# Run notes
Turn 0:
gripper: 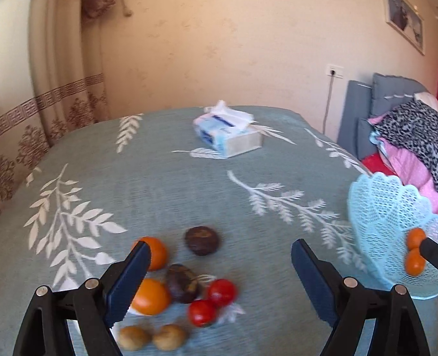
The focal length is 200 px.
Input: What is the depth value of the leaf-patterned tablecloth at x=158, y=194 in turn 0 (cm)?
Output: Measured from the camera, the leaf-patterned tablecloth at x=158, y=194 in turn 0 is 29.4 cm away.
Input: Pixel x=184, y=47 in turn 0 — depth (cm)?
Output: Seen from the camera, pixel x=184, y=47 in turn 0 lies at a depth of 90.7 cm.
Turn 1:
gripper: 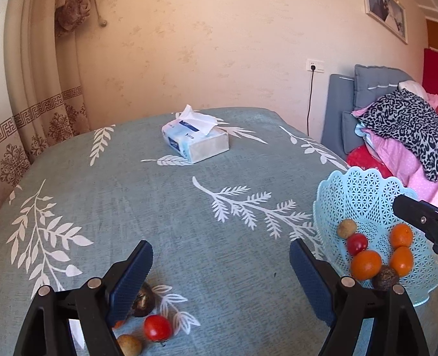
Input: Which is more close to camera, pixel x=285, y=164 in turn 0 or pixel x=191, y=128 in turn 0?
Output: Measured from the camera, the closer of pixel x=285, y=164 in turn 0 and pixel x=191, y=128 in turn 0 is pixel x=285, y=164 in turn 0.
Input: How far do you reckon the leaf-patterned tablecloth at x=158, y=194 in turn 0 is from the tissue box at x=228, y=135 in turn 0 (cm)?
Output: Measured in 3D, the distance from the leaf-patterned tablecloth at x=158, y=194 in turn 0 to the tissue box at x=228, y=135 in turn 0 is 16.4 cm.
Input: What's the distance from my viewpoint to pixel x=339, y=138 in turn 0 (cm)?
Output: The photo places pixel x=339, y=138 in turn 0 at a depth of 143.0 cm.
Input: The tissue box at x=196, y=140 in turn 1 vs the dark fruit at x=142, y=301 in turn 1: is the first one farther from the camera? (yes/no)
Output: yes
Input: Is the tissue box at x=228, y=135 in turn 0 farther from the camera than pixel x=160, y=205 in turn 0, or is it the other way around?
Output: Between the tissue box at x=228, y=135 in turn 0 and pixel x=160, y=205 in turn 0, the object deeper in the scene is the tissue box at x=228, y=135 in turn 0.
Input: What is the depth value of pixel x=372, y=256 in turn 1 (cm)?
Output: The distance between the lens and pixel x=372, y=256 in turn 1 is 15.4 cm.
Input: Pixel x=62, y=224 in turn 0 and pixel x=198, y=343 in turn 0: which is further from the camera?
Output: From the camera's viewpoint, the farther of pixel x=62, y=224 in turn 0 and pixel x=198, y=343 in turn 0 is pixel x=62, y=224 in turn 0.
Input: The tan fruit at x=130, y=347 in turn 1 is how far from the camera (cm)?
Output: Along the camera's viewing axis, the tan fruit at x=130, y=347 in turn 1 is 11.0 cm out.
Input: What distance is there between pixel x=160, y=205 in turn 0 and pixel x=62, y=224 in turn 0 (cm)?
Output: The straight-line distance between pixel x=160, y=205 in turn 0 and pixel x=62, y=224 in turn 0 is 16.7 cm.
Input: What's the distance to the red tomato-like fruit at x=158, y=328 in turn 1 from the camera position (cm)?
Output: The range from the camera to the red tomato-like fruit at x=158, y=328 in turn 1 is 12.9 cm.
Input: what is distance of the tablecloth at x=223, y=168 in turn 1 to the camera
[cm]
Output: The distance between the lens and the tablecloth at x=223, y=168 in turn 1 is 35.1 cm.
